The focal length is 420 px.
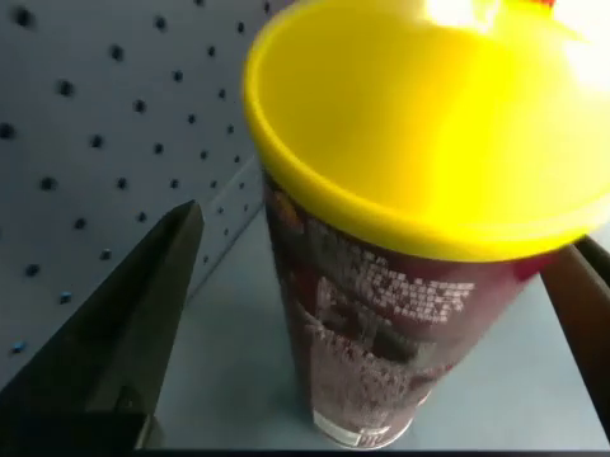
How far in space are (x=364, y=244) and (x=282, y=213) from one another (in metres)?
0.017

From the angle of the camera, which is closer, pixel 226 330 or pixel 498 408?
pixel 498 408

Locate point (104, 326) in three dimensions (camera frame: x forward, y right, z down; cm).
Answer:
(8.1, -3.8, 1.9)

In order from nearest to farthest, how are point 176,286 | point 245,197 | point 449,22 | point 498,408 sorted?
point 449,22
point 176,286
point 498,408
point 245,197

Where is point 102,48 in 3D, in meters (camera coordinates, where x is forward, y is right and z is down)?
(0.174, -0.081, -0.072)

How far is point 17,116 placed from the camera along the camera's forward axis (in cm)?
15.4

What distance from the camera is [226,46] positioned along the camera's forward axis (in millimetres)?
241

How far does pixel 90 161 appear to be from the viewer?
0.613ft

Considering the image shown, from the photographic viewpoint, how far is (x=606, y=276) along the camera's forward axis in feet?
0.295

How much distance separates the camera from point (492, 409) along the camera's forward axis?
0.753ft

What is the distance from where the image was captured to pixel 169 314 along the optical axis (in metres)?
0.101

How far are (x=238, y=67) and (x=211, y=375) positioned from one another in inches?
7.35

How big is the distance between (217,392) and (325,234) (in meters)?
0.212

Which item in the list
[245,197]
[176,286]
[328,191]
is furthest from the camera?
[245,197]

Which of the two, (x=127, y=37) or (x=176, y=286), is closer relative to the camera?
(x=176, y=286)

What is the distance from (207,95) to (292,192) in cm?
19.6

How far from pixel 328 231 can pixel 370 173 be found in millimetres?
11

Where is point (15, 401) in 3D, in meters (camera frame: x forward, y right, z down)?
(0.068, -0.045, 0.027)

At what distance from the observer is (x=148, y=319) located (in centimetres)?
8.9

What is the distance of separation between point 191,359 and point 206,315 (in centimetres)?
3.0

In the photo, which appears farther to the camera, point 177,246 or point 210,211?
point 210,211

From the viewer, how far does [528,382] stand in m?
0.237

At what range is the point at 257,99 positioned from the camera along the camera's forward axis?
69 millimetres
